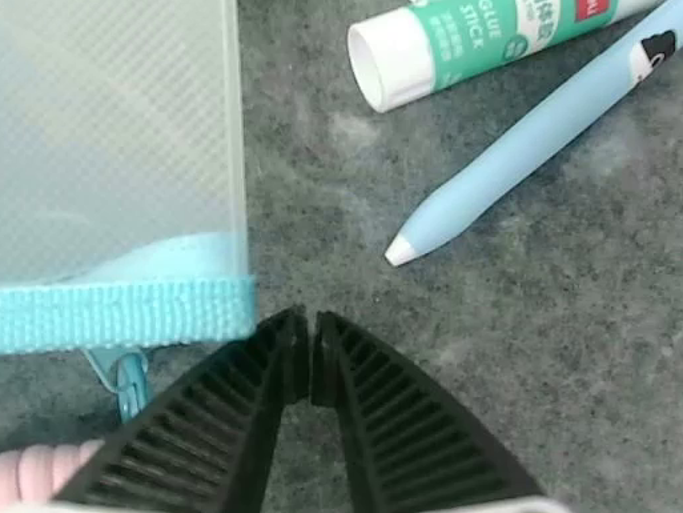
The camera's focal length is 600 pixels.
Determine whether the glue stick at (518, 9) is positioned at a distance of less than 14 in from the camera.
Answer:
yes
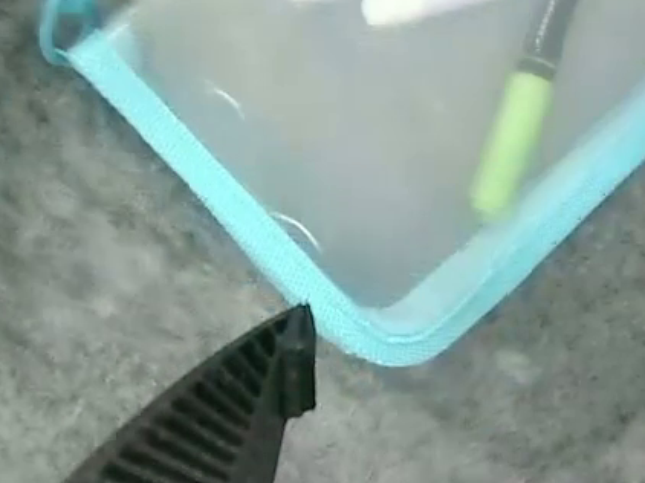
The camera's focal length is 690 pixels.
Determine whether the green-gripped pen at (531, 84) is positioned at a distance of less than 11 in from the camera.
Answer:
yes
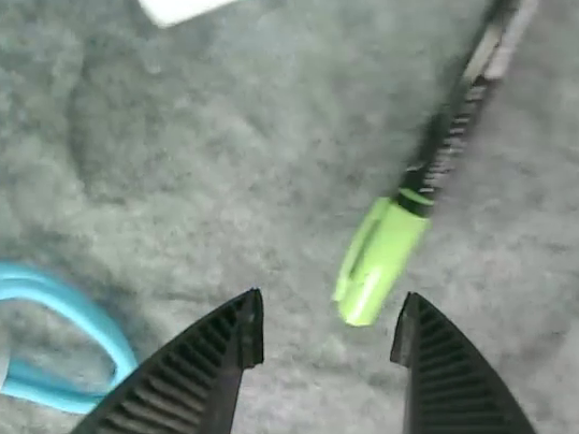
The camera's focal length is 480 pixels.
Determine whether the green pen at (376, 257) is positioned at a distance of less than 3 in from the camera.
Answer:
no
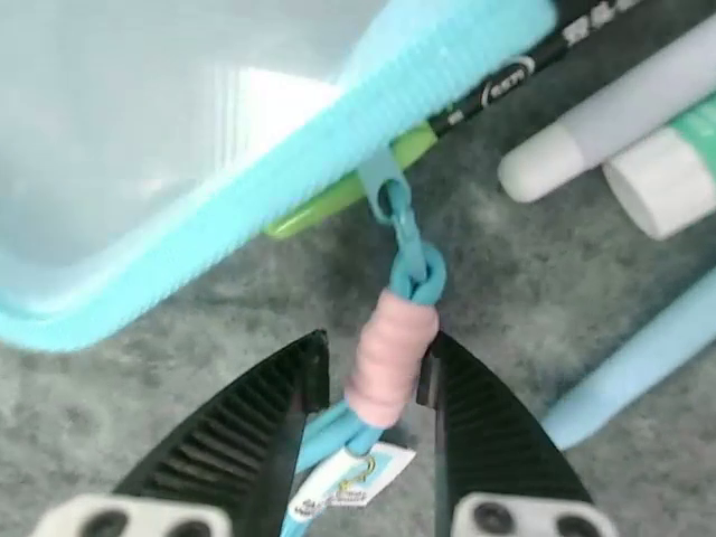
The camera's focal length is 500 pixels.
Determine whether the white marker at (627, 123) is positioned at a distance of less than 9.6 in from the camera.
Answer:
yes
